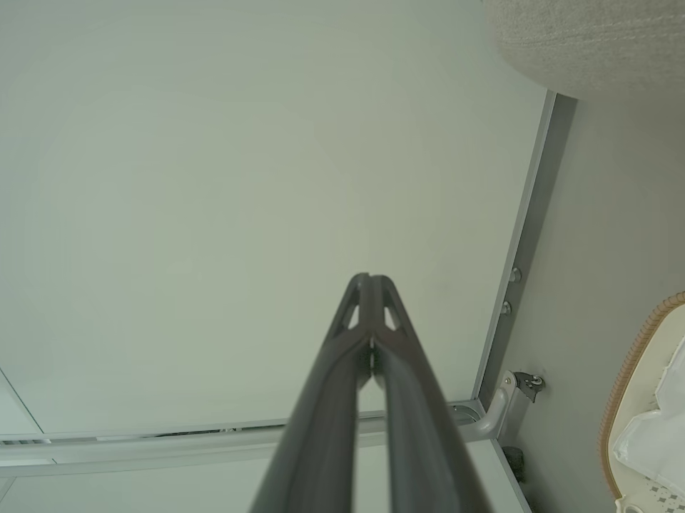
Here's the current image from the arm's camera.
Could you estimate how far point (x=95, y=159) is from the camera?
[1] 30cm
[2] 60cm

2

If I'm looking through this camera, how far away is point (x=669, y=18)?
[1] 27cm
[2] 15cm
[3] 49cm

2

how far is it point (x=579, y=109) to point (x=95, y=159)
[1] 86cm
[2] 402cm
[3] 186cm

1

